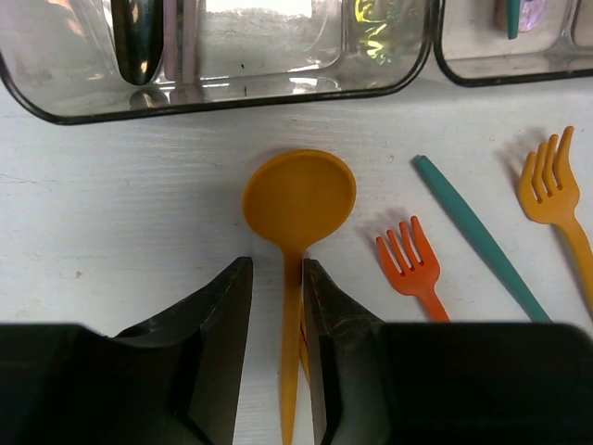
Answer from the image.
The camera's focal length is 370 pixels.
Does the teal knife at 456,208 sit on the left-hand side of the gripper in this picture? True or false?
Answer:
false
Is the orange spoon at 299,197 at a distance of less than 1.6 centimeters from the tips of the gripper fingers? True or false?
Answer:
false
